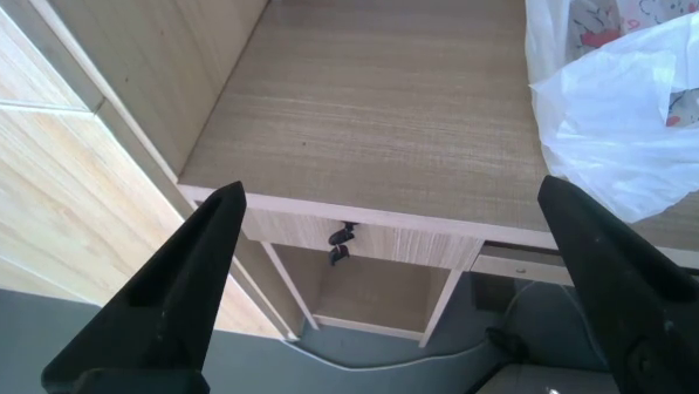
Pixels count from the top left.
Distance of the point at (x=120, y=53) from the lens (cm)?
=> 29.1 cm
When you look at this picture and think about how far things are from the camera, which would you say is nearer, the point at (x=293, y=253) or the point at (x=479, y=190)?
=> the point at (x=479, y=190)
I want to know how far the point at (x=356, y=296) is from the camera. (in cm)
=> 89.0 cm
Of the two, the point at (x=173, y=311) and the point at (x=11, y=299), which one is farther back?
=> the point at (x=11, y=299)
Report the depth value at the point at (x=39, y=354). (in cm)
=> 99.1 cm
